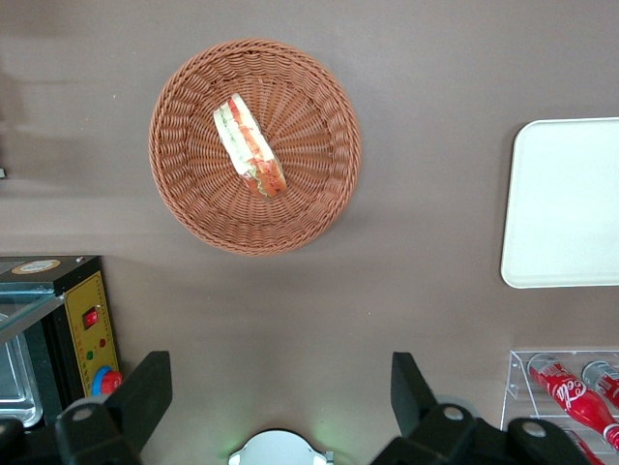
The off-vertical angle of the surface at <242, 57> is 30°.
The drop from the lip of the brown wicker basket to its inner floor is 47 mm.
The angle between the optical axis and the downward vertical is 15°.
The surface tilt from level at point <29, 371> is 12°.
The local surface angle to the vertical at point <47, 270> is 0°.
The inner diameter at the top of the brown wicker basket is 274 mm.
